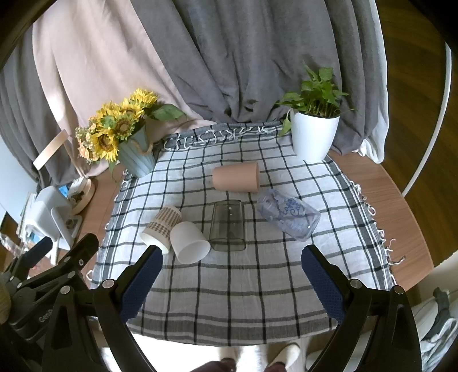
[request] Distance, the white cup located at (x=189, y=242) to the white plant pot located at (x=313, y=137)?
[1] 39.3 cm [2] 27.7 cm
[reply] 1
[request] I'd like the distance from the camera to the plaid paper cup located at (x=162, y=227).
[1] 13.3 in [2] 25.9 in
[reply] 1
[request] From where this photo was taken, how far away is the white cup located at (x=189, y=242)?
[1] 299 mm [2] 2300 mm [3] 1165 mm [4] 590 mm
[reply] 1
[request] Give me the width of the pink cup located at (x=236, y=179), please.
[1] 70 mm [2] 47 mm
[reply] 1
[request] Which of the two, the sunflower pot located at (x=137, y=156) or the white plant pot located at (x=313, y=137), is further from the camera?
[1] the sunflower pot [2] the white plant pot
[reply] 1
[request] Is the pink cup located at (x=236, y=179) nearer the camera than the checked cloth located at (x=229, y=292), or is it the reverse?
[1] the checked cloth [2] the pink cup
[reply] 1
